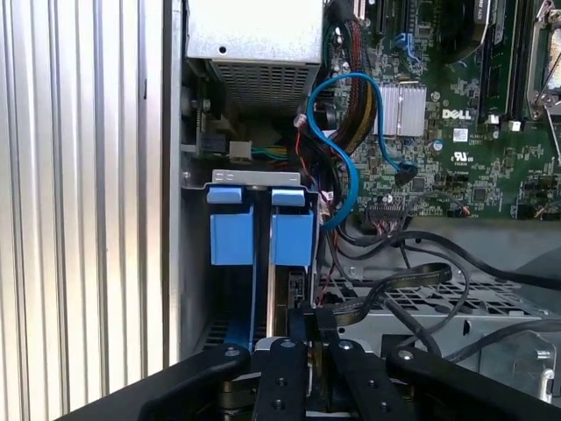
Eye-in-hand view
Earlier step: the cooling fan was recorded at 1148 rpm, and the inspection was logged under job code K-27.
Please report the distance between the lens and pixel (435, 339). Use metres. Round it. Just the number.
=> 0.24
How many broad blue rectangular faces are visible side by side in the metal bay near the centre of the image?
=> There are two broad blue rectangular faces.
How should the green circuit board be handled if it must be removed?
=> Hold by the edges; avoid touching components.
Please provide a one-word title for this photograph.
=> Electronics
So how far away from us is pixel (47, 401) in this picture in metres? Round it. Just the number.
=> 0.35
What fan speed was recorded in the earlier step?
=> The recorded fan speed was 1148 rpm.
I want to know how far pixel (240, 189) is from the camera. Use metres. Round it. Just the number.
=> 0.17
